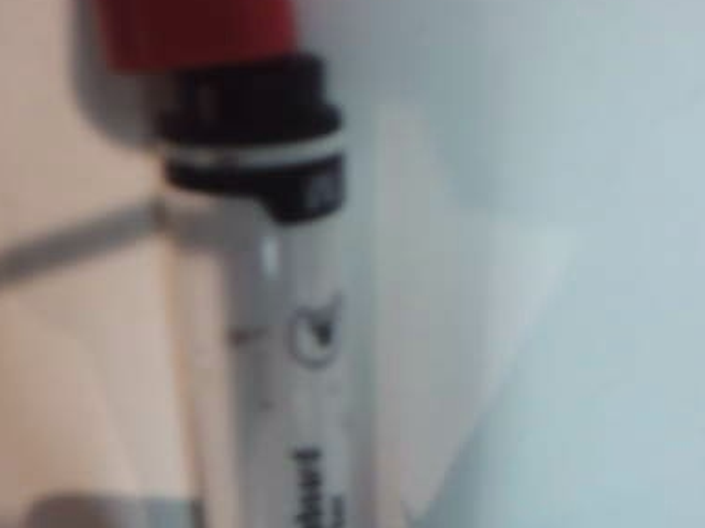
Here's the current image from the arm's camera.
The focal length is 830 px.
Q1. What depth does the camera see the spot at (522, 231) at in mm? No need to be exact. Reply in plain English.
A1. 80 mm from the camera.

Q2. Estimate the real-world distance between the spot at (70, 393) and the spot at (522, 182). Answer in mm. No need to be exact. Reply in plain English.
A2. My estimate is 54 mm.

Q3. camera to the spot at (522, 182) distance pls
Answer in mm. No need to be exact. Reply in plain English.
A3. Close to 78 mm.

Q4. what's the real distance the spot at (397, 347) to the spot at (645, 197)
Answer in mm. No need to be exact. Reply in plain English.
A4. They're about 28 mm apart.

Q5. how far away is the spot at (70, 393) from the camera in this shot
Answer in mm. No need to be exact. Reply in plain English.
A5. Its depth is about 92 mm.

